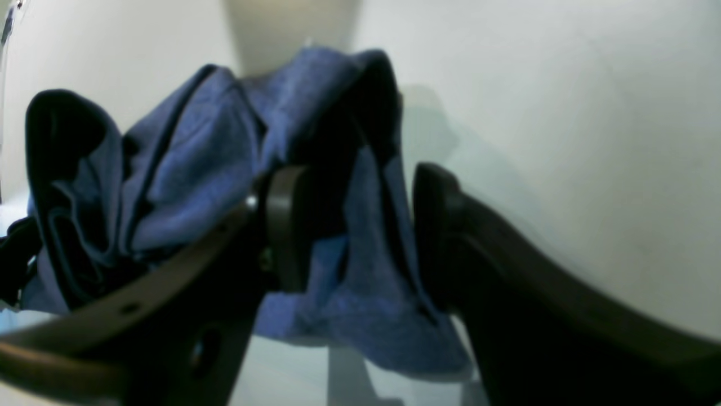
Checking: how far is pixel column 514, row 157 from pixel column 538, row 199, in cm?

1.7

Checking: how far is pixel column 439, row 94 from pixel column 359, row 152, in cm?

4.1

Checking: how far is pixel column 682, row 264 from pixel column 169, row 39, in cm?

29.3

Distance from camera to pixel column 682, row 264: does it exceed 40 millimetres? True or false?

true

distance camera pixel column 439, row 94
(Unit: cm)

12.2

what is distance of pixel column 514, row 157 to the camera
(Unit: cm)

11.0

